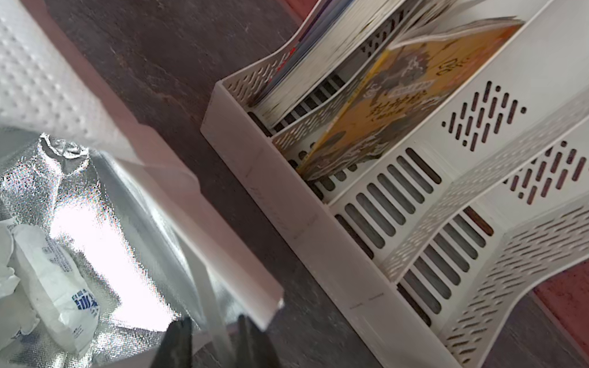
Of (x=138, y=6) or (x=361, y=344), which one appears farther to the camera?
(x=138, y=6)

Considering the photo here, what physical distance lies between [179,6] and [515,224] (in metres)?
0.525

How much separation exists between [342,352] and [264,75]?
287mm

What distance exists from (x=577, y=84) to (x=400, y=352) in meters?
0.299

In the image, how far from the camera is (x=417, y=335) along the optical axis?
378 mm

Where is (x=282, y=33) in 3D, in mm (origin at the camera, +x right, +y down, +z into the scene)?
(-20, -224, 604)

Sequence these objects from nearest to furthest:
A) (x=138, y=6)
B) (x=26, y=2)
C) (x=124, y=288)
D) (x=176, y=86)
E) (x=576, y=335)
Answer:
(x=26, y=2), (x=124, y=288), (x=176, y=86), (x=138, y=6), (x=576, y=335)

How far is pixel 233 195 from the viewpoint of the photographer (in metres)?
0.447

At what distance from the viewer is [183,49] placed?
0.511 m

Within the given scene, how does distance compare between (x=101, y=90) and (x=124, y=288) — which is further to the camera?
(x=124, y=288)

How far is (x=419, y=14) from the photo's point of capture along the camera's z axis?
0.315m

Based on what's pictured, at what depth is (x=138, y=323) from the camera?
346 mm

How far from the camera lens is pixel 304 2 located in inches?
25.58

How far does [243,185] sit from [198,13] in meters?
0.278

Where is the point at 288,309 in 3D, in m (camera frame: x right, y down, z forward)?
(-0.012, 0.114, 0.420)

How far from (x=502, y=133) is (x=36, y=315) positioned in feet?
1.699

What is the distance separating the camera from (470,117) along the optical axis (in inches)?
20.68

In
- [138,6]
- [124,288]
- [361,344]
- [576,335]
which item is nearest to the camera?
[124,288]

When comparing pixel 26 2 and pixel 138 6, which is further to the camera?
pixel 138 6

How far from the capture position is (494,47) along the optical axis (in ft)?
1.231

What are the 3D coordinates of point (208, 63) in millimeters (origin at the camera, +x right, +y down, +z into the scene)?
(-121, -158, 519)

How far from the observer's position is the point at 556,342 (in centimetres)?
53.6

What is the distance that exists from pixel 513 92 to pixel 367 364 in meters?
0.312
